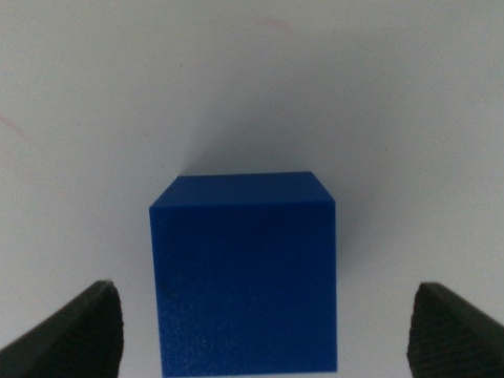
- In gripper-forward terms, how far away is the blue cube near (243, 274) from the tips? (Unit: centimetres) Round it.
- 2 cm
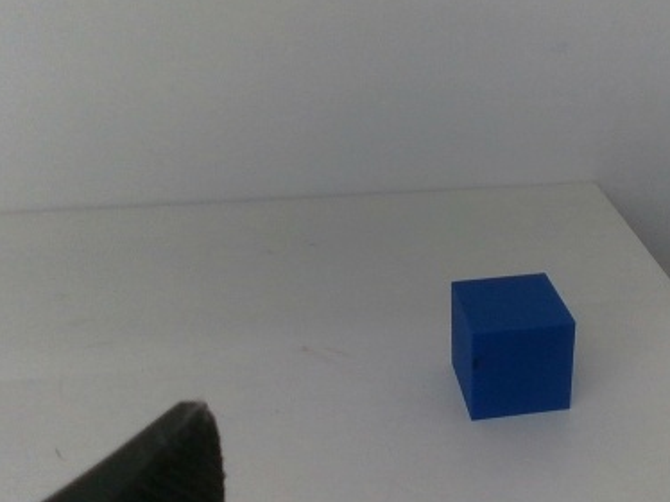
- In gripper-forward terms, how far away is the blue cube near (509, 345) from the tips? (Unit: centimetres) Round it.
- 24 cm
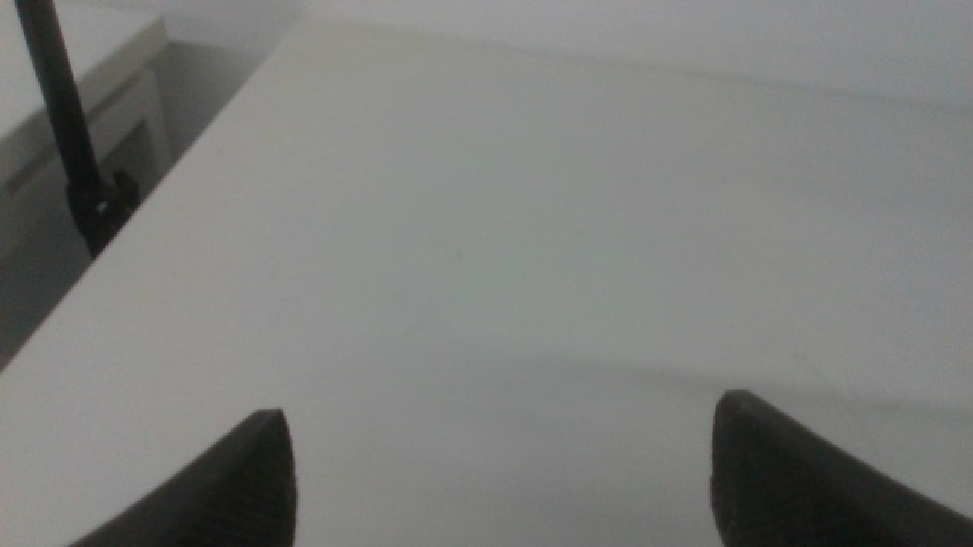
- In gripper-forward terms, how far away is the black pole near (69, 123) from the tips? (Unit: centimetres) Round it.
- 30 cm
